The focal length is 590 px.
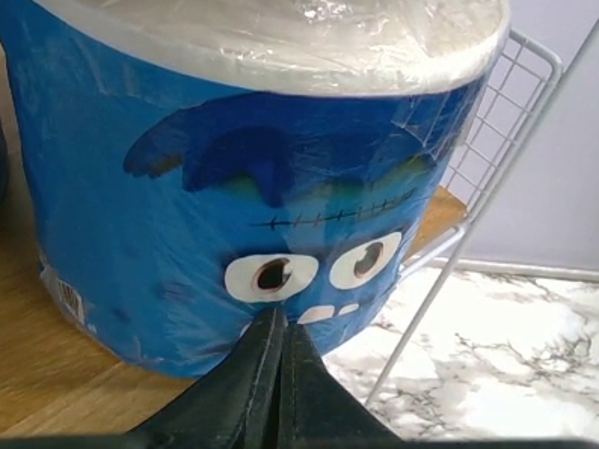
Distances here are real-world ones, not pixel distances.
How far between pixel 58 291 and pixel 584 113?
47.1cm

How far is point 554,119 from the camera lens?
0.501m

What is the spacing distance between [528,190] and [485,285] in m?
0.103

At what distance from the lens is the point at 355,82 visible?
3.91 inches

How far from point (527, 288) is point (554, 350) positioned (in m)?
0.074

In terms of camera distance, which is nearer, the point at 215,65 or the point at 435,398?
the point at 215,65

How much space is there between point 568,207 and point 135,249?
1.773 ft

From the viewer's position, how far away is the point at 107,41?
97 millimetres

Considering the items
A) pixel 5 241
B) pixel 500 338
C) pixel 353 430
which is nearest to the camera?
pixel 353 430

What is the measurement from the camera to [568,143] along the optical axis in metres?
0.521

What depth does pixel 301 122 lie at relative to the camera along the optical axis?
0.336 feet

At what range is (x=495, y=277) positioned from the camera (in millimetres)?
601

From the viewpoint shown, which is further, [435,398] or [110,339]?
[435,398]

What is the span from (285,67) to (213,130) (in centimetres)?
1.7

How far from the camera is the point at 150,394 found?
0.159m

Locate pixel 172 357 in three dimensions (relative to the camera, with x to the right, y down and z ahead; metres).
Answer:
(-0.033, 0.035, 0.153)

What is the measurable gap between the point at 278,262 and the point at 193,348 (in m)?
0.039

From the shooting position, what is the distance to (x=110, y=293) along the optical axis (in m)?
0.143

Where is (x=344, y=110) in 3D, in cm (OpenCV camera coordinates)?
(0.8, -1.9, 10.2)

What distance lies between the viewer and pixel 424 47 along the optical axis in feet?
0.351

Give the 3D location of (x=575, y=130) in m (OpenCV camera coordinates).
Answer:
(0.239, -0.081, 0.511)

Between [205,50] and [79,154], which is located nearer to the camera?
[205,50]

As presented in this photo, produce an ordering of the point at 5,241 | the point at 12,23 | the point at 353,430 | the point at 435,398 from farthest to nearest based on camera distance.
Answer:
the point at 435,398 → the point at 5,241 → the point at 12,23 → the point at 353,430
